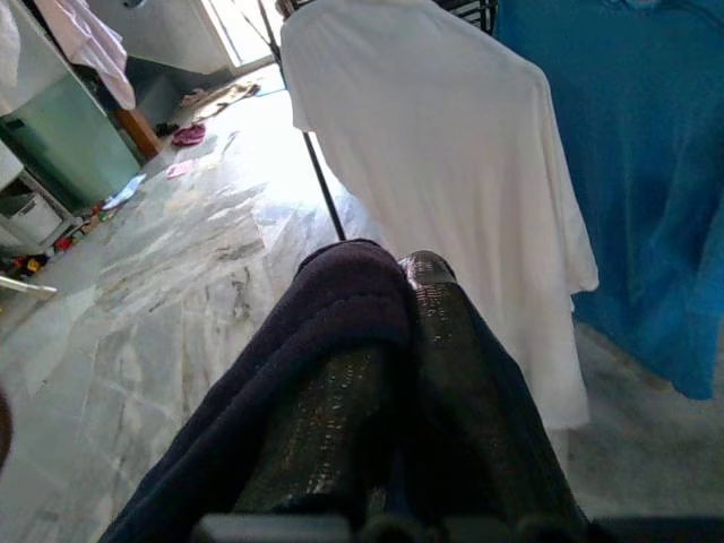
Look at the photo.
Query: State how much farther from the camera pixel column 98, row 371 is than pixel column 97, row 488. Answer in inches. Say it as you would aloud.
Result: Eleven inches.
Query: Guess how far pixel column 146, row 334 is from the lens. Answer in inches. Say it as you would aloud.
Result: Fifty-seven inches.
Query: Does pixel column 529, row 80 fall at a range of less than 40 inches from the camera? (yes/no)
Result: Yes.
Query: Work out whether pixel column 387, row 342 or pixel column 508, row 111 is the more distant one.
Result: Pixel column 508, row 111.
